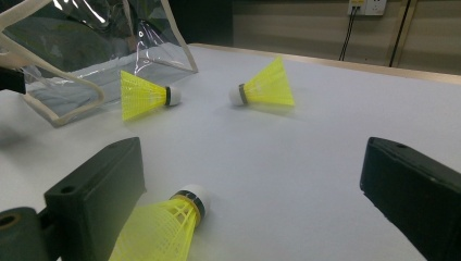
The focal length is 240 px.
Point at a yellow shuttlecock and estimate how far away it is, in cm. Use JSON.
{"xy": [145, 96], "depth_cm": 30.5}
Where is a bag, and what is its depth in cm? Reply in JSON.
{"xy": [74, 73], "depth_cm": 31.3}
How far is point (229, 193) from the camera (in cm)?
19.2
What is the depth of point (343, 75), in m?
0.38
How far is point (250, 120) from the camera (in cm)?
28.6
